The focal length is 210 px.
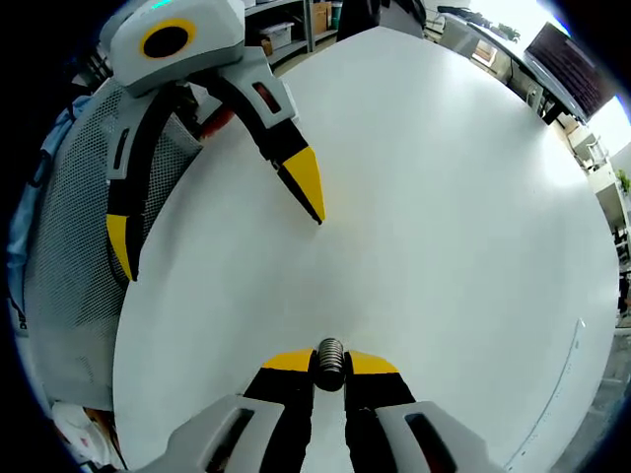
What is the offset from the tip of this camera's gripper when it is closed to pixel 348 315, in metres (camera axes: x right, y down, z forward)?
(0.013, -0.016, 0.017)

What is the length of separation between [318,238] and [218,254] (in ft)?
0.268

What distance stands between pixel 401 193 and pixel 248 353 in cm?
17.5

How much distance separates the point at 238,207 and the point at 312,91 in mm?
161

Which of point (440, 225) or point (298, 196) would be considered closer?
point (298, 196)

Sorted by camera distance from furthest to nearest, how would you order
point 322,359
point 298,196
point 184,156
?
point 184,156 > point 298,196 > point 322,359

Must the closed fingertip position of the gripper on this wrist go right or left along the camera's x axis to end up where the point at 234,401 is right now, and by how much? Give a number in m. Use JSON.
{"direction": "left", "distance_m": 0.033}

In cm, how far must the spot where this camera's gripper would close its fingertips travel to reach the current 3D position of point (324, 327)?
1.8

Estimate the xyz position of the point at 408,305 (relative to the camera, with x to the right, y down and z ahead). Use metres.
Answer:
(0.062, 0.040, 0.143)

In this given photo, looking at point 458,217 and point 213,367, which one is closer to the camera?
point 213,367

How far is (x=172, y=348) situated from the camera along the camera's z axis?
0.137 metres

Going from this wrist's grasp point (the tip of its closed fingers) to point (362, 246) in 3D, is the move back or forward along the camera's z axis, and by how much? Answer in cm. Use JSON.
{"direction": "forward", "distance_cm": 2.7}

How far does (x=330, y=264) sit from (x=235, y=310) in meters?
0.081

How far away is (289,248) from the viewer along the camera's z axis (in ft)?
0.501

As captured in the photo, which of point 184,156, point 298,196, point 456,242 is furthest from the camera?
point 184,156

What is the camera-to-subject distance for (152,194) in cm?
17.6

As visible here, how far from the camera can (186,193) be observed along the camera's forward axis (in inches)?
6.50

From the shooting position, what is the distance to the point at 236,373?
134mm

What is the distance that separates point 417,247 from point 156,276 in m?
0.232

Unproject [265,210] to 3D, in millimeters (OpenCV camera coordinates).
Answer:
(-46, -33, 159)

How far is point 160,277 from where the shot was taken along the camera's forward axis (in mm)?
150

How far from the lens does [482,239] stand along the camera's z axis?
0.151 m

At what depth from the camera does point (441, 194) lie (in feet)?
0.524

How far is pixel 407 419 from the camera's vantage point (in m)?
0.046

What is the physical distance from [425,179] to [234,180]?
16.9cm

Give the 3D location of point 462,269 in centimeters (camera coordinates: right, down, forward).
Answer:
(11.5, 1.5, 14.7)

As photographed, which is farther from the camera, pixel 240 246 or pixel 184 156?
pixel 184 156
